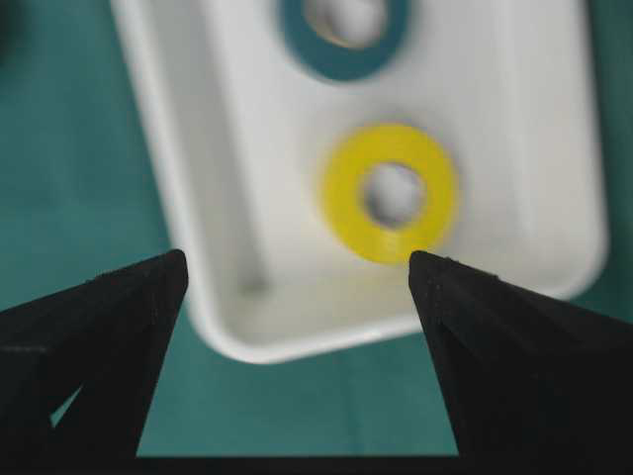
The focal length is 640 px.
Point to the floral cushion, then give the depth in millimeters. I can't answer that: there isn't a floral cushion in the photo.
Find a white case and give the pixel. (228, 198)
